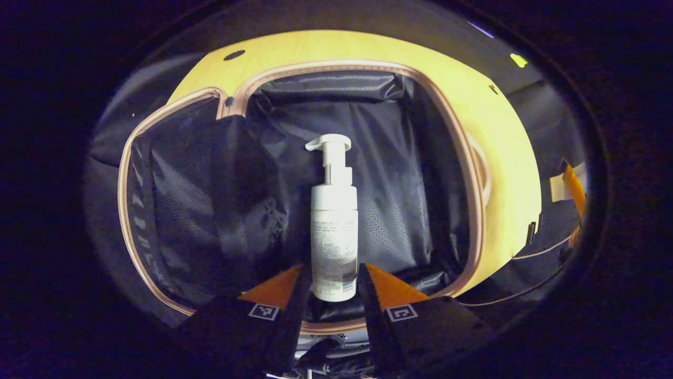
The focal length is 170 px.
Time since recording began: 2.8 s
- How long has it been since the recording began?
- It has been 2.8 s since the recording began.
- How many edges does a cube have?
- Twelve edges.
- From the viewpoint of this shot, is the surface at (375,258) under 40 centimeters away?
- yep
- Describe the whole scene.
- A wide-angle view with dark edges shows a white pump bottle between two gripper jaws with orange parts and square markers. Behind it is an open yellow bag or case with a black lining and a pinkish zipper edge.
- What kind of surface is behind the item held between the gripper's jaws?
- It is the black, textured lining of an open bag or case.
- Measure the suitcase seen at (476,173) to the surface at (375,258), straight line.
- I'd say 15.7 centimeters.
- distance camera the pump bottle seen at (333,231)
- Close to 12.4 centimeters.
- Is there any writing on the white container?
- Yes, small printed text.
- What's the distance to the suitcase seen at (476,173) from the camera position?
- Maybe 13.1 centimeters.
